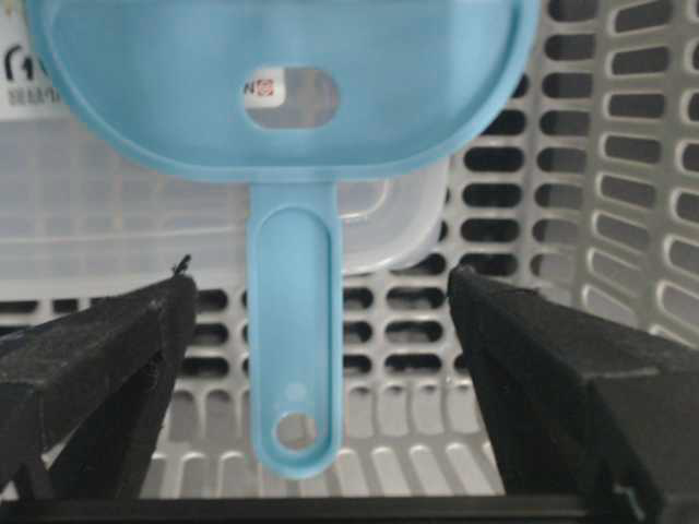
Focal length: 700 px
Query: Give the depth of the point at x=653, y=216 relative to the camera. Report lengths in m.
Result: Approx. 0.227 meters
Query: What's the distance from my viewpoint to the point at x=372, y=400? Report lengths in m.
Result: Approx. 0.288 meters
Query: The blue handle seen at x=289, y=326 vs the basket walls seen at x=612, y=217: is the first one farther from the camera?
Result: Nope
Query: Could you check if the point at x=95, y=131 is closer to the camera than 0.29 meters?
Result: Yep
Query: How much distance separates the camera from the point at x=165, y=170? Report lengths in m.
Result: Approx. 0.178 meters
